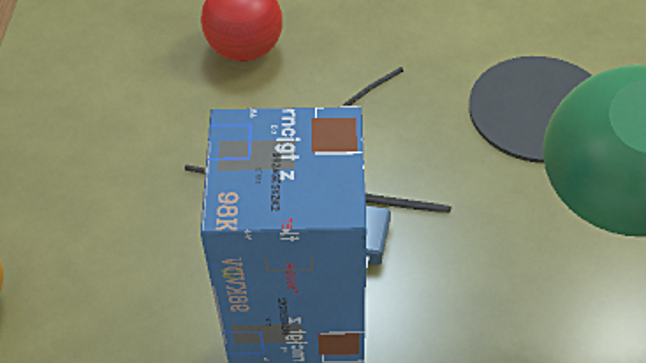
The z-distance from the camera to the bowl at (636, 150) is 45.6 cm.
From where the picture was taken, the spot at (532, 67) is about 72.8 cm away.
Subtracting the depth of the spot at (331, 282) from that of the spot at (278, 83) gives 29.6 cm.
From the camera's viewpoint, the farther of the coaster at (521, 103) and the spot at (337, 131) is the coaster at (521, 103).
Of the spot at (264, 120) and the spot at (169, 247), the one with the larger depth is the spot at (169, 247).
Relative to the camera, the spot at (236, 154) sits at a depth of 43.2 cm.
